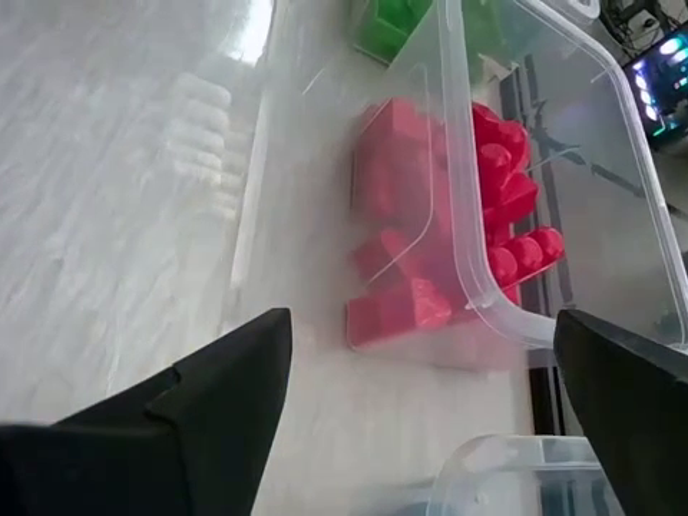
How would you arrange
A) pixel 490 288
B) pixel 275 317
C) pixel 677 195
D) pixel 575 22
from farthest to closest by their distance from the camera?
pixel 677 195 → pixel 575 22 → pixel 490 288 → pixel 275 317

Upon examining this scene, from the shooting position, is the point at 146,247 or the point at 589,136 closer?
the point at 146,247

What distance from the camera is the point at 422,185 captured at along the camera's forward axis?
0.274m

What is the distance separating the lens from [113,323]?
10.15 inches

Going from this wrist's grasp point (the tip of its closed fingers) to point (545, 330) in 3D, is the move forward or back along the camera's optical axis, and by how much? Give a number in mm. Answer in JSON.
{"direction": "forward", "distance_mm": 95}

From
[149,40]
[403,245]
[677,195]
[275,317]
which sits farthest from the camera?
[677,195]

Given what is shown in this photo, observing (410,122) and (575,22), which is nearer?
(410,122)

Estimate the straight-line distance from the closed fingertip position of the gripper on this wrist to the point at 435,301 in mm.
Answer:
156

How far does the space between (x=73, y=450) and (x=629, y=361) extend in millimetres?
81

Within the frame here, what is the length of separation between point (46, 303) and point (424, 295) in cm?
19.8

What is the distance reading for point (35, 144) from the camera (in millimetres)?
275

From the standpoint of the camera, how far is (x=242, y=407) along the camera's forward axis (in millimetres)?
78

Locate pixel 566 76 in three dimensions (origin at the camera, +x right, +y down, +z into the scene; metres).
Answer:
(0.188, -0.153, 0.377)

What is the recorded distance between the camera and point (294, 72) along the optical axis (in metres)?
0.395

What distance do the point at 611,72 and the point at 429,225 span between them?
0.812ft

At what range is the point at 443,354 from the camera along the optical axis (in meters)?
0.326

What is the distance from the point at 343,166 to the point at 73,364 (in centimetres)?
23.3

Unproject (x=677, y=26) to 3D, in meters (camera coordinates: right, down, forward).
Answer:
(2.105, -1.463, 2.765)

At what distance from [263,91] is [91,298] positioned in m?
0.204

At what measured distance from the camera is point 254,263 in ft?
1.021

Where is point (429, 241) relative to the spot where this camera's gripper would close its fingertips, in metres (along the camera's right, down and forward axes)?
(0.029, -0.028, 0.147)

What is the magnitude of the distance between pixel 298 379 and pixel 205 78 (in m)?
0.227

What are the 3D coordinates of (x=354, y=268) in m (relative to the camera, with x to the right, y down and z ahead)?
(0.009, 0.008, 0.344)

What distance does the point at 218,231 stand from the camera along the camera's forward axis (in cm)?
30.7

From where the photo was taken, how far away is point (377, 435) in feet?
1.000

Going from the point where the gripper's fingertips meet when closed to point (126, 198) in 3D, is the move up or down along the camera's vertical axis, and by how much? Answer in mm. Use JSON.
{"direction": "up", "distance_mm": 54}

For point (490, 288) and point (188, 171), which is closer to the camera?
point (490, 288)
